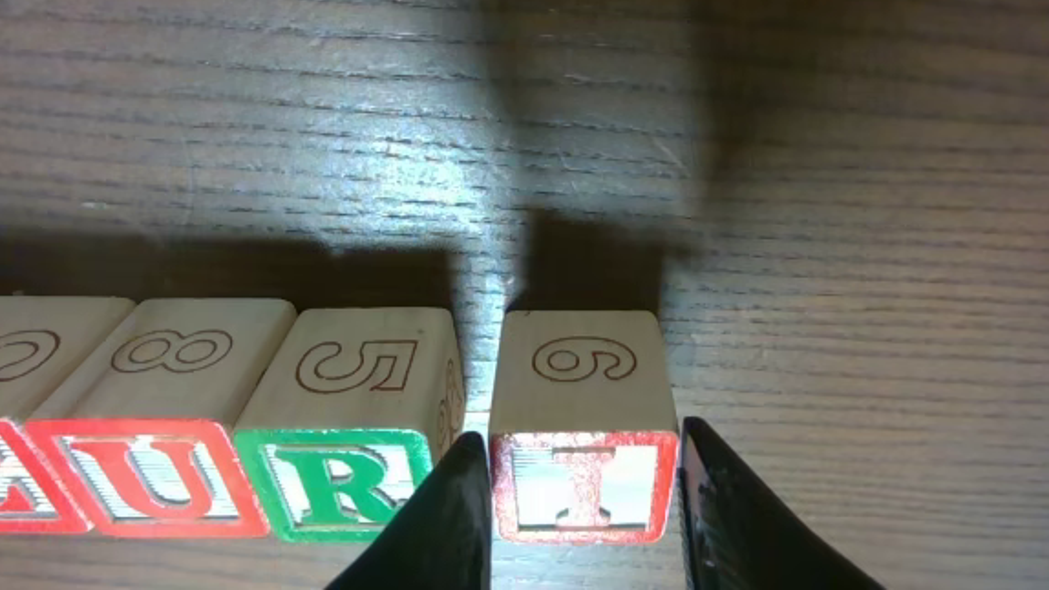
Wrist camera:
Does the red block at (158,483) need to be pushed right or left to be horizontally centred in the photo? Right.
Left or right: which way does the red block at (158,483) travel to reach the light-wood cube at (583,437) in this shot? Right.
Can you tell me if the light-wood cube at (583,437) is too wide for a gripper that opens to 50 mm? (yes/no) No.
